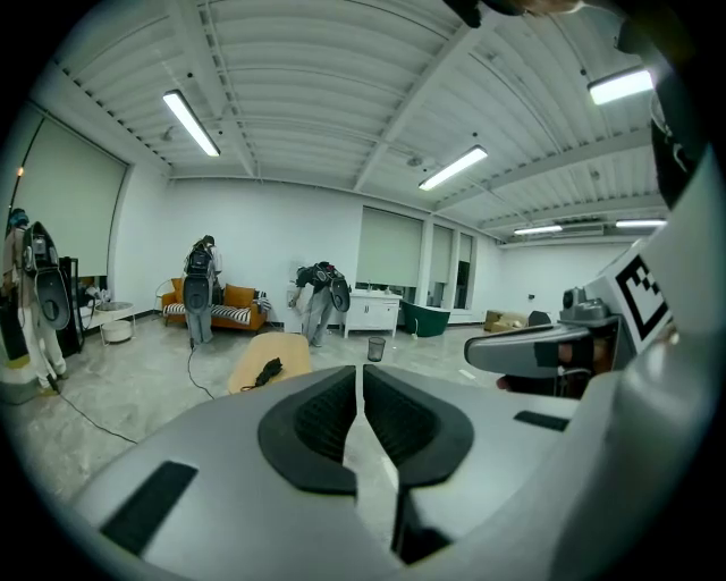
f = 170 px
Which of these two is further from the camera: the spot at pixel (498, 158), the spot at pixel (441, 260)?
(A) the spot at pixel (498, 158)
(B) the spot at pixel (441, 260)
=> B
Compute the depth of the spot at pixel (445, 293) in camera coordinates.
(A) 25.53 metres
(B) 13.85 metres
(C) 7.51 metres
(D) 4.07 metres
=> D
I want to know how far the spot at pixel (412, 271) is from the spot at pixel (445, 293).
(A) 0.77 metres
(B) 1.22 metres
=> B
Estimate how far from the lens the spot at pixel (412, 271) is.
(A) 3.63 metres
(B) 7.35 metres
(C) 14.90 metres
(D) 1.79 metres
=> A
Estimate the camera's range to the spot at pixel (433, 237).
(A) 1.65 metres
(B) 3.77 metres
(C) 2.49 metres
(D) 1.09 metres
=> B
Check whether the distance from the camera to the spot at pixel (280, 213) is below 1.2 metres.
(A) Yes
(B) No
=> B
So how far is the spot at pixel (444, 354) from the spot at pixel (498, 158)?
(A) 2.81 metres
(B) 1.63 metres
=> A
